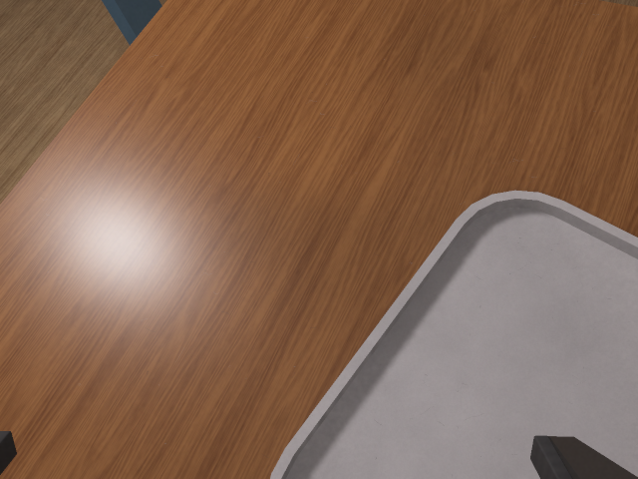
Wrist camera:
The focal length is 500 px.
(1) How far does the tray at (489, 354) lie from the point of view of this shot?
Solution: around 30.1cm
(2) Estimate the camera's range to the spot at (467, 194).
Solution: around 35.5cm
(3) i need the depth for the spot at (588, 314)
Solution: around 30.3cm
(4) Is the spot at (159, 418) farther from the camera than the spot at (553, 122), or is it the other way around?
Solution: the spot at (553, 122)
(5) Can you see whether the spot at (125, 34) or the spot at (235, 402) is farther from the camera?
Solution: the spot at (125, 34)
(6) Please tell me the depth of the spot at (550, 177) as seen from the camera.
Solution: around 35.1cm
